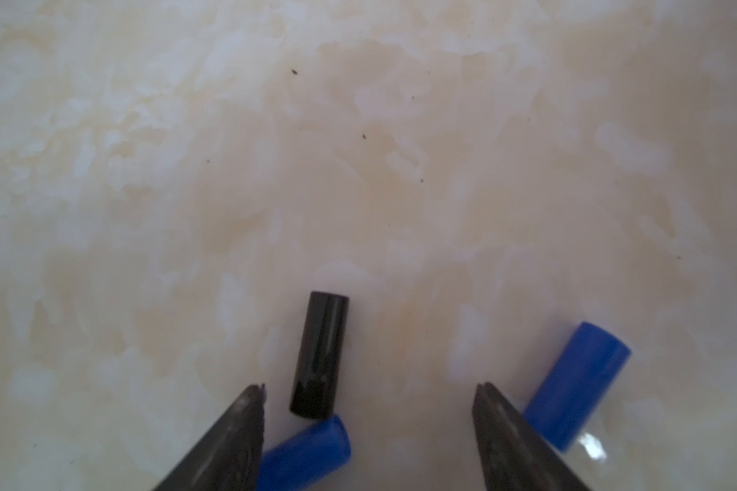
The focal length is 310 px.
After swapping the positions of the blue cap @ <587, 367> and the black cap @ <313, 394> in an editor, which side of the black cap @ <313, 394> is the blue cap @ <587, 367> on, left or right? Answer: left
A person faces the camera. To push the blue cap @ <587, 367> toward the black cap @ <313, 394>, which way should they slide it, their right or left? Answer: right
